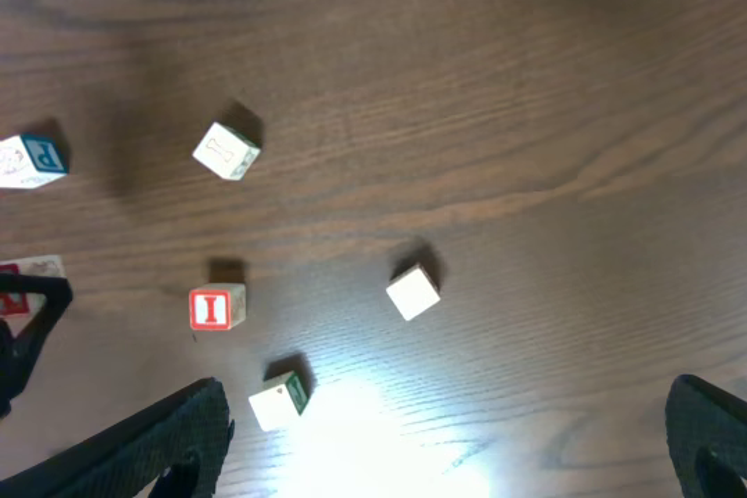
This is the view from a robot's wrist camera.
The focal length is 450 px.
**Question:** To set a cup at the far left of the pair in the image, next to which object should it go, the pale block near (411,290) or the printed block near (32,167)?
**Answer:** the printed block

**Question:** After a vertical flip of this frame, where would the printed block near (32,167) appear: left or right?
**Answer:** left

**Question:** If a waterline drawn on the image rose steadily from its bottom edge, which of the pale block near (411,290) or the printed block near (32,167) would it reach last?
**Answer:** the printed block

